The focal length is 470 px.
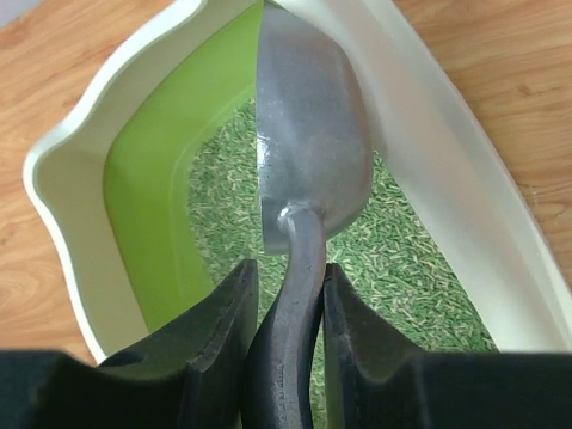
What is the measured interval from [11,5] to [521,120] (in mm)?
582

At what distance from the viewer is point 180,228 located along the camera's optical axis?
43.0 cm

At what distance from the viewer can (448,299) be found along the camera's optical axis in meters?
0.316

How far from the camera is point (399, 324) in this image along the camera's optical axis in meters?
0.334

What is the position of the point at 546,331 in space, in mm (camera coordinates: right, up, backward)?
(120, -54, -206)

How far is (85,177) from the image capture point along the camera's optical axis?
1.169 ft

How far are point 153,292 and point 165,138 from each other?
13.1cm

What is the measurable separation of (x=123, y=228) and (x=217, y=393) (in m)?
0.327

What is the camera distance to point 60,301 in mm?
558

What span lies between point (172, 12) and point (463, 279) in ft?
0.678

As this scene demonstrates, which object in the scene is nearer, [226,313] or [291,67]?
[226,313]

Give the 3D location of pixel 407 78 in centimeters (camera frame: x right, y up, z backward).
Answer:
(5.9, 6.6, -22.2)

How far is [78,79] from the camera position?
0.532m

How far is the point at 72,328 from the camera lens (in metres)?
0.548

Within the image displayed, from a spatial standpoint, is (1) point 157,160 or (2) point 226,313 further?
(1) point 157,160

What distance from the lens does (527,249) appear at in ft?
0.711

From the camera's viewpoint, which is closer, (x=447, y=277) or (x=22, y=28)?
(x=447, y=277)

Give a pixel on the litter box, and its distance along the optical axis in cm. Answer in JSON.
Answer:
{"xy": [457, 170], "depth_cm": 20.9}

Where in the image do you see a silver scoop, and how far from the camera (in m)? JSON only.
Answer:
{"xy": [314, 134], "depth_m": 0.146}
